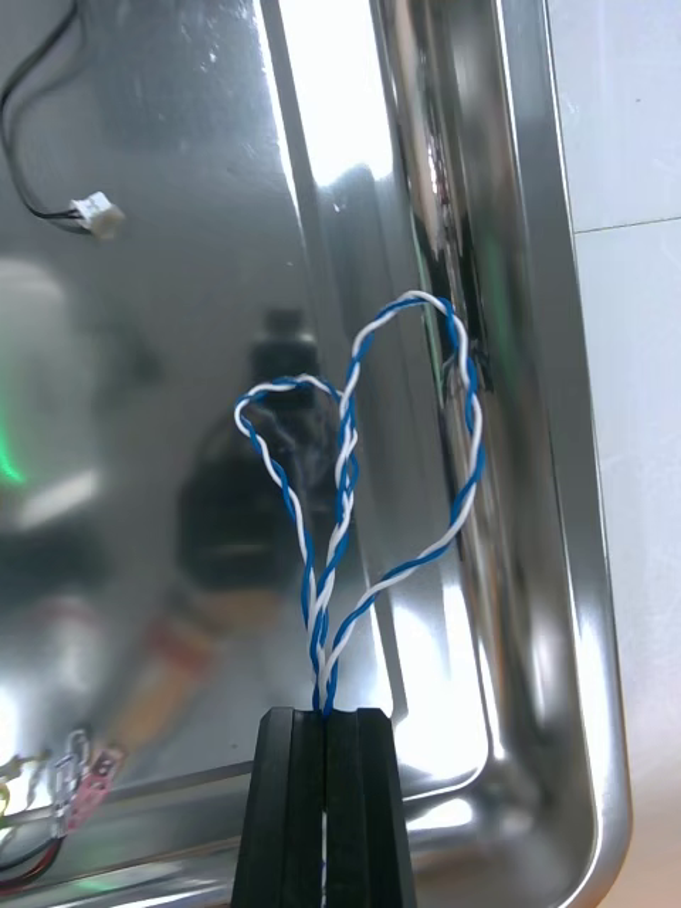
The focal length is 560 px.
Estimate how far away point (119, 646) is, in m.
0.16
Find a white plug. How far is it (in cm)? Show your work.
Position in the image: (102, 219)
Edges: (82, 200), (117, 232)
Apparent size = √((117 - 82)² + (232 - 200)²) = 47 px
Physical size ≈ 1.1 cm
Depth = focal length · physical size / apparent size = 560 · 1.1 / 47 = 13.1 cm
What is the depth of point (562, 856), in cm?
15.7
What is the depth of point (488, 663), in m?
0.17
